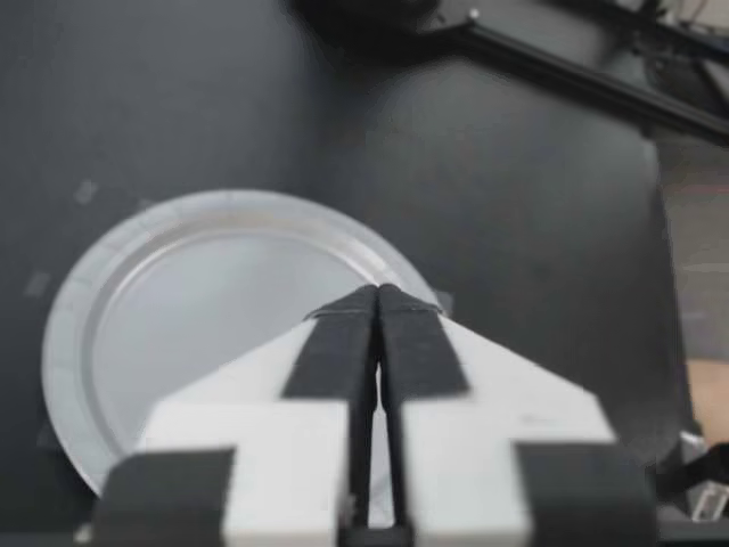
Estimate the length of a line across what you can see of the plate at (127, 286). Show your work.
Real span ≈ 23.4 cm
Edges: (45, 394), (353, 220)
Apparent span = √((353 - 45)² + (394 - 220)²) = 354 px
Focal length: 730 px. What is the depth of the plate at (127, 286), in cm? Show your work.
Distance = focal length × real span / apparent span = 730 × 23.4 / 354 = 48.3 cm
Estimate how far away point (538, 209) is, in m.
0.63
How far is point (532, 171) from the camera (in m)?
0.66
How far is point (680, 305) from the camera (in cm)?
62.5
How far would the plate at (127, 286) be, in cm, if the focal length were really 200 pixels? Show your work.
Distance = focal length × real span / apparent span = 200 × 23.4 / 354 = 13.2 cm
